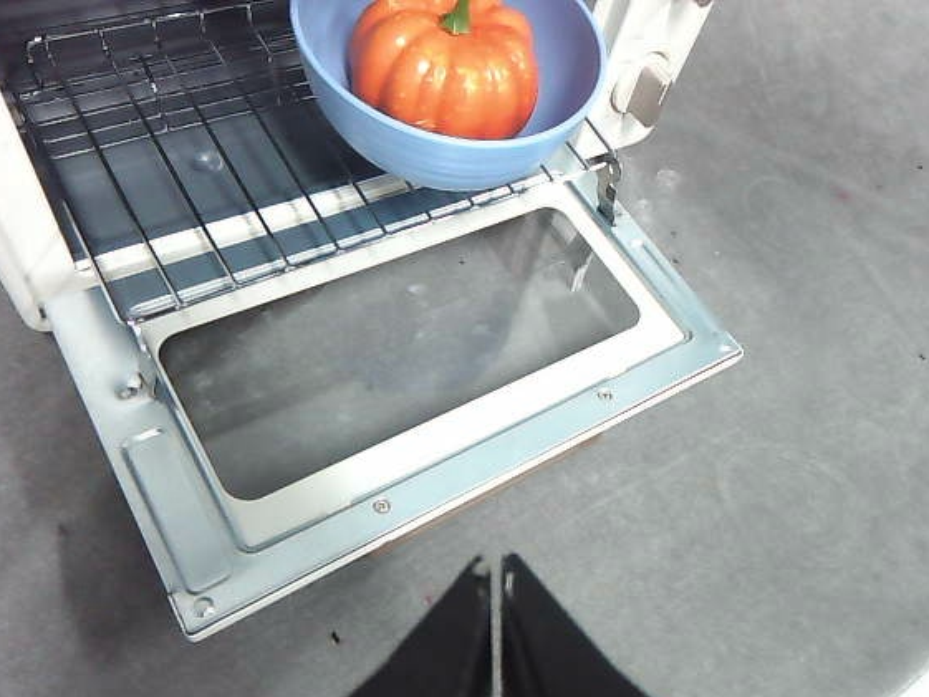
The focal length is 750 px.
(1) How far would the fingers have to move in a straight line to touch the wide blue bowl at (x=568, y=42)? Answer in cm. Digits only.
Solution: 29.4
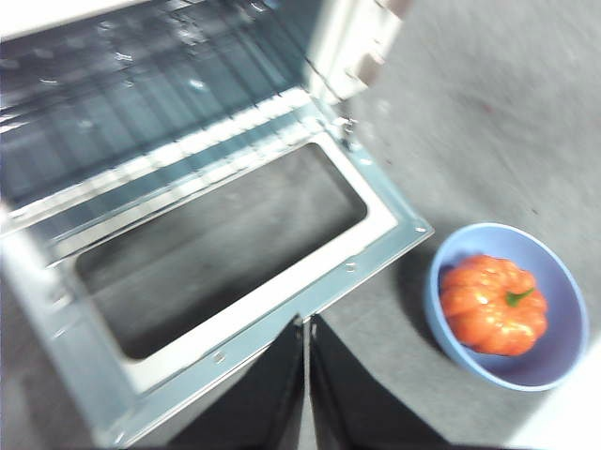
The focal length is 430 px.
(2) How far would the fingers have to move in a straight line to touch the orange pumpkin at (x=491, y=299)? Answer in cm. Digits only.
Solution: 27.2
